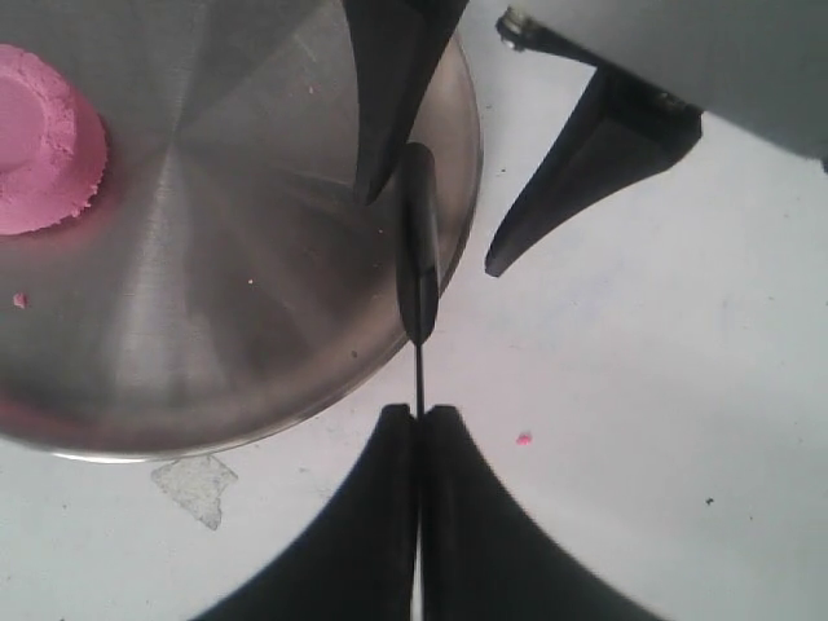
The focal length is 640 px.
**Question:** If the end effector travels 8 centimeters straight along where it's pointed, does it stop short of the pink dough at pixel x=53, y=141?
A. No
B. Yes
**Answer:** B.

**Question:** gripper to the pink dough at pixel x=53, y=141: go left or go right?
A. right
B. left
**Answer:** B.

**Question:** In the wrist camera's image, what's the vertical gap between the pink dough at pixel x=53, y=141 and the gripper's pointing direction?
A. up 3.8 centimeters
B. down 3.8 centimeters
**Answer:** A.

